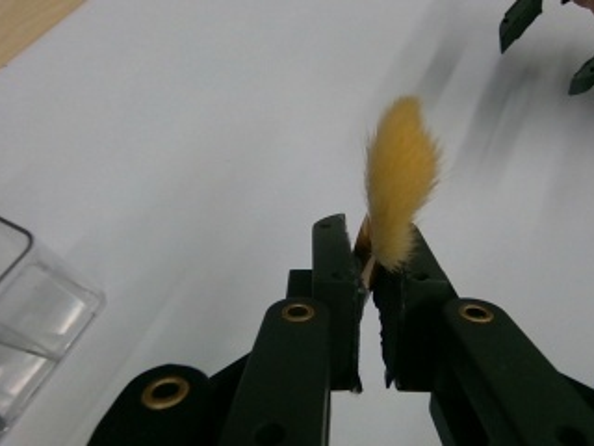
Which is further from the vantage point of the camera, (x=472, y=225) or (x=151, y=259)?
(x=472, y=225)

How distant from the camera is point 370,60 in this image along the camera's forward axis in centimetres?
36.4

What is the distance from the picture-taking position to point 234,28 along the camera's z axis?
37.2cm

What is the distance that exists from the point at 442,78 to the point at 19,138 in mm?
347

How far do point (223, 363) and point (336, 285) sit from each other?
180 millimetres

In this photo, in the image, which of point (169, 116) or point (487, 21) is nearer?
point (169, 116)

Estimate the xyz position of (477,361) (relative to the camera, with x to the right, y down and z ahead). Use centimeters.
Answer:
(2.7, 2.1, 5.8)

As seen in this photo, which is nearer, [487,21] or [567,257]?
[567,257]

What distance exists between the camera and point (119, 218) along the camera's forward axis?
27.9 cm

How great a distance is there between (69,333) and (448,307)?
0.24 m

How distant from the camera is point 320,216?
0.29 metres

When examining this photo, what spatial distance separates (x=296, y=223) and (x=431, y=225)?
0.10m

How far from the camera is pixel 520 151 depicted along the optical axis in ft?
1.07

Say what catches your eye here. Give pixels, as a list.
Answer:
- brush [398,181]

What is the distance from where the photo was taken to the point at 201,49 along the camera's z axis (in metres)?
0.36

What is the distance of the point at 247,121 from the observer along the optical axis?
322mm

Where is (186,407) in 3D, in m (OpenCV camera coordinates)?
(-0.015, 0.025, 0.055)

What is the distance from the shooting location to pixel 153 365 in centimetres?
23.7
